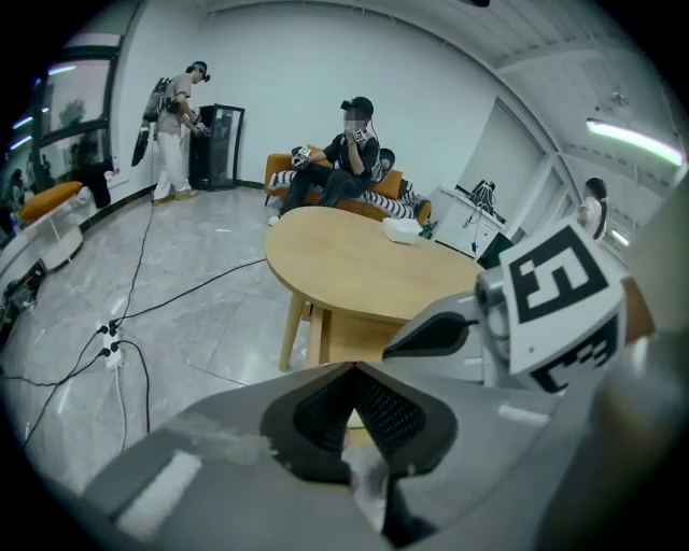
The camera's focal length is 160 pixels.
In this image, is the spot at x=402, y=168 over 2.9 m away from the camera? (Y/N)
Answer: N
How far is the spot at x=234, y=147 located from the orange sofa at x=279, y=166? Report lengths in meters.
Answer: Approx. 0.93 m
Compute the depth of the orange sofa at x=279, y=166 in camera coordinates. Report lengths in meters.
Answer: Approx. 1.32 m
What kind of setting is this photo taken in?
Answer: It is an indoor room with white walls and a shiny grey tiled floor.
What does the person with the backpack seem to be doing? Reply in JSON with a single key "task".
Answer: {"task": "standing at the black cabinet and reaching toward it with hand-held devices"}
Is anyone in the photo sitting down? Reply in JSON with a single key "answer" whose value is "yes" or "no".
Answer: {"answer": "yes"}
